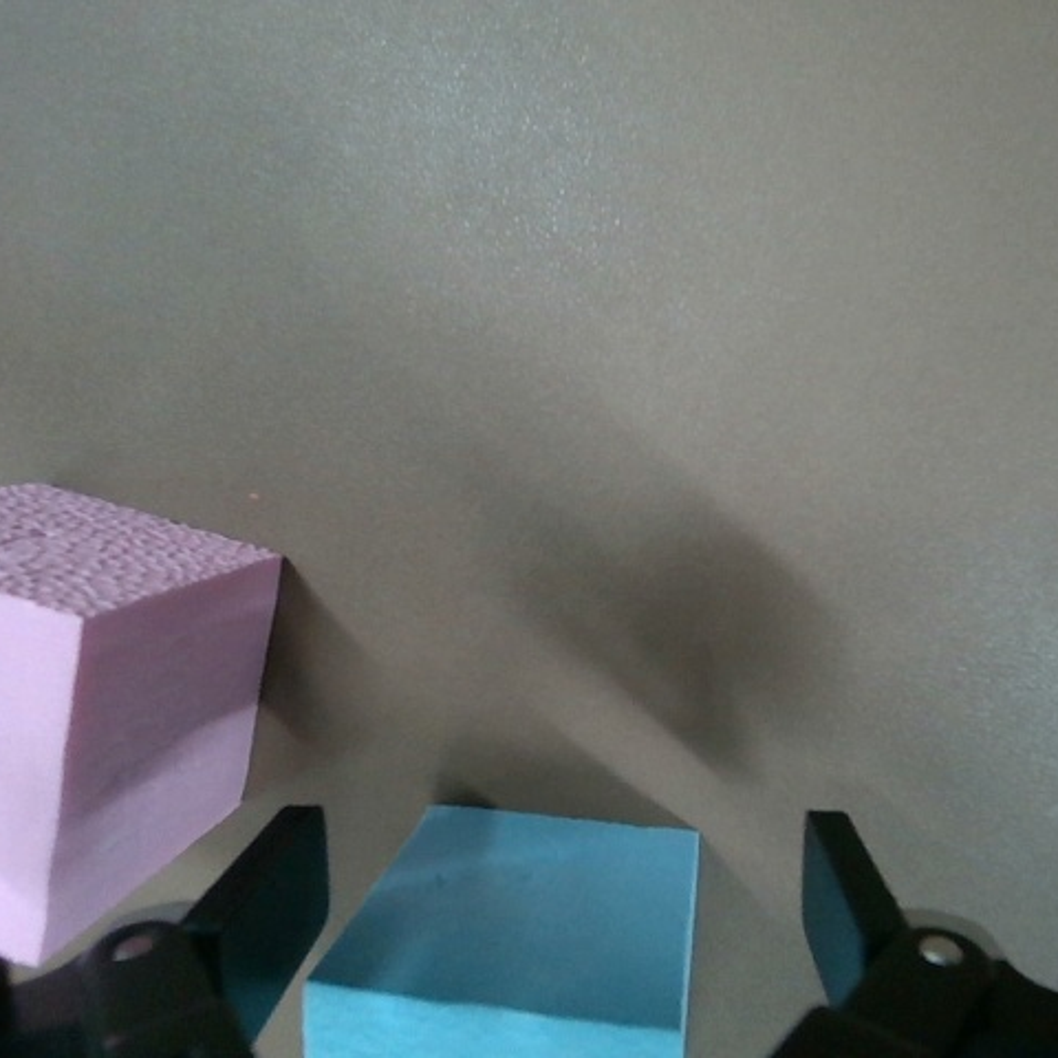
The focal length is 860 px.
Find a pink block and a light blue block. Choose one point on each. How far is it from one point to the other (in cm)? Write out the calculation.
Pink block: at (89, 633), depth ≈ 13.1 cm
Light blue block: at (519, 935), depth ≈ 14.7 cm
Offset across the image ≈ 8.4 cm
Depth offset = 14.7 - 13.1 = 1.6 cm
Total distance = √(offset across the image² + depth offset²) = √(8.4² + 1.6²) = 8.6 cm
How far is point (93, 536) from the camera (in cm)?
16.4
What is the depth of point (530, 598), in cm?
17.9
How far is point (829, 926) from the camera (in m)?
0.133
